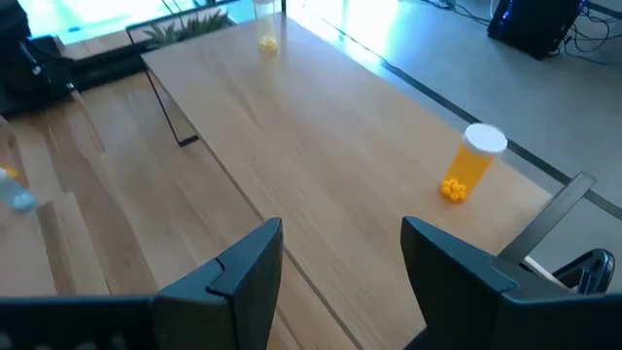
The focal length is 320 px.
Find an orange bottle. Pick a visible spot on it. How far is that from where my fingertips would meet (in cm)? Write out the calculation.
Where the fingertips would meet: at (348, 229), depth ~ 10.9 cm
Orange bottle: at (469, 159), depth ~ 21.2 cm
Ahead = object depth - fingertip depth = 21.2 - 10.9 = 10.3 cm
Right of the fingertips ~ 9.2 cm
Down from the fingertips ~ -2.9 cm
Distance = sqrt(ahead**2 + right**2 + down**2) = sqrt(10.3**2 + 9.2**2 + (-2.9)**2) = 14.1 cm
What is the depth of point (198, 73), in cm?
34.2
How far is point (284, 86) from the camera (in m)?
0.331
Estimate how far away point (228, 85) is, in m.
0.330
